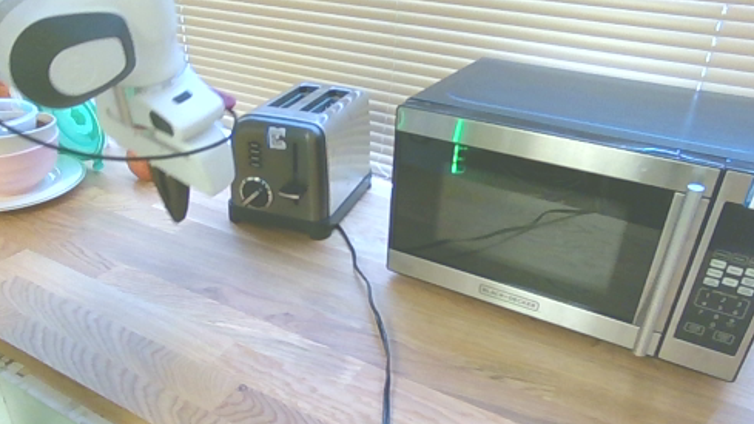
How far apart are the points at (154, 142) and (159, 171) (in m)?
0.057
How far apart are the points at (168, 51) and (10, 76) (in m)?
0.146
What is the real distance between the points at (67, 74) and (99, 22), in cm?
5.2
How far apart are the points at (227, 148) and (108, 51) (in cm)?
15.7
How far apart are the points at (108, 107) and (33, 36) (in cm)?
21.3
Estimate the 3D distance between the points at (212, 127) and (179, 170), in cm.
7.4
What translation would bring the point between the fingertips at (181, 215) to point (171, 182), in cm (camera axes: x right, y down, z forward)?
0.4, -3.6, -6.1
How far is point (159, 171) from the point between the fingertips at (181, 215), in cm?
7.6
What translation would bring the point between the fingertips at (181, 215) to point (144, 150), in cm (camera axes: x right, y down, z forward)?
-2.3, -7.1, -7.9
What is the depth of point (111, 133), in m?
0.735
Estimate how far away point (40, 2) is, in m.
0.504
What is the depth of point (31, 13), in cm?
49.9
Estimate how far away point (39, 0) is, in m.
0.505
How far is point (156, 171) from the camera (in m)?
0.734
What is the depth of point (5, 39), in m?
0.504
